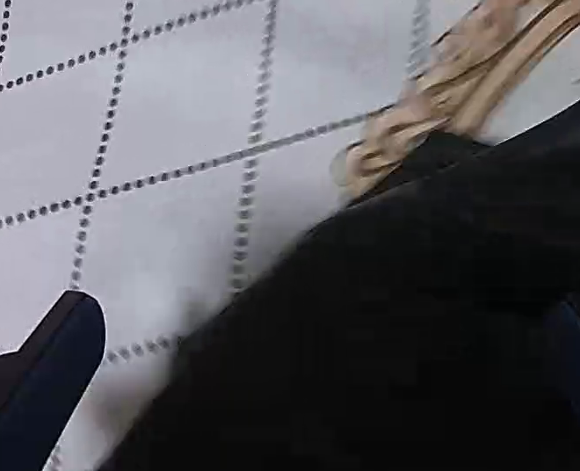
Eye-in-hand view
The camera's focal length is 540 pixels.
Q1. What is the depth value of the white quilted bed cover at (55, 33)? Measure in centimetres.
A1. Around 18.7cm.

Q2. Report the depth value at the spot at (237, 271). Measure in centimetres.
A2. 17.8cm.

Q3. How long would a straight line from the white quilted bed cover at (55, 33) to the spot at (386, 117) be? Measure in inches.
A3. Around 5.2in.

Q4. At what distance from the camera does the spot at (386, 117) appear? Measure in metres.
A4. Around 0.186m.

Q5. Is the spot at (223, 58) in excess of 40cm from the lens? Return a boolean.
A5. false

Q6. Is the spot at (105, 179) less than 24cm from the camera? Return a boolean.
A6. true

